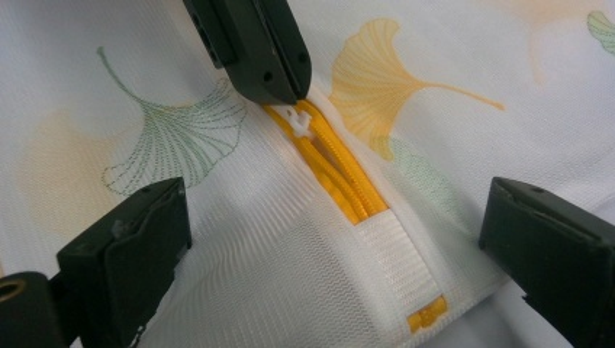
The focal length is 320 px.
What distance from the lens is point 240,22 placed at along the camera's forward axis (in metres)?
0.09

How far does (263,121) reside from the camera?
0.11m

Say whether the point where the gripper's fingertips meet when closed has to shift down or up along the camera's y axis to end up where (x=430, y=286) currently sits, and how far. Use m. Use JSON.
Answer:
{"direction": "down", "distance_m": 0.026}

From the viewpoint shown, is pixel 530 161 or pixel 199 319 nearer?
pixel 199 319

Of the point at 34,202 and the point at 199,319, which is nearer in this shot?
the point at 199,319

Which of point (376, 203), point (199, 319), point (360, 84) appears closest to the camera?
point (199, 319)

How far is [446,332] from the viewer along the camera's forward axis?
0.291ft

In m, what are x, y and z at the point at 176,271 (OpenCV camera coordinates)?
(-0.034, 0.026, 0.082)

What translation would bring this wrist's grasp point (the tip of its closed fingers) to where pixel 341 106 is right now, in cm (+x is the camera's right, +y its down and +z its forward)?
(0.4, -3.1, 0.3)

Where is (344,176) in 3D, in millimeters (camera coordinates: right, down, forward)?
(12, 1, 103)

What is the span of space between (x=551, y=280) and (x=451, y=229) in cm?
3.3

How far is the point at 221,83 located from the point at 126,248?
79mm

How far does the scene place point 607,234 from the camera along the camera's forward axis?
5.8 centimetres

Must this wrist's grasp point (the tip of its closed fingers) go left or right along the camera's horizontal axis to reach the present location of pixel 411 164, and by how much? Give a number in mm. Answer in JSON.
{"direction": "right", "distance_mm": 27}

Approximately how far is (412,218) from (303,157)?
0.132 ft

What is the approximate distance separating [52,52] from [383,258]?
5.92 inches

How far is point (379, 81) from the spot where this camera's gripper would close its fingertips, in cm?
4.6

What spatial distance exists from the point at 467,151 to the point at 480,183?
0.01m

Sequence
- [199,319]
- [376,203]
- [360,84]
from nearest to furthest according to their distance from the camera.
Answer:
[199,319]
[376,203]
[360,84]

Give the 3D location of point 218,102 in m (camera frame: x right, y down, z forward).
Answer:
(-0.033, -0.026, 0.117)

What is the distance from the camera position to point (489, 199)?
0.08 m

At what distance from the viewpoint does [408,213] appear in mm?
99

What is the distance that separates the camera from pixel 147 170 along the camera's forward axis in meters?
0.11

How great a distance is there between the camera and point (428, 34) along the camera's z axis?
0.13 m

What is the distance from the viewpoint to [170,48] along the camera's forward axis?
0.419 ft

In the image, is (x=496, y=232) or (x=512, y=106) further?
(x=512, y=106)
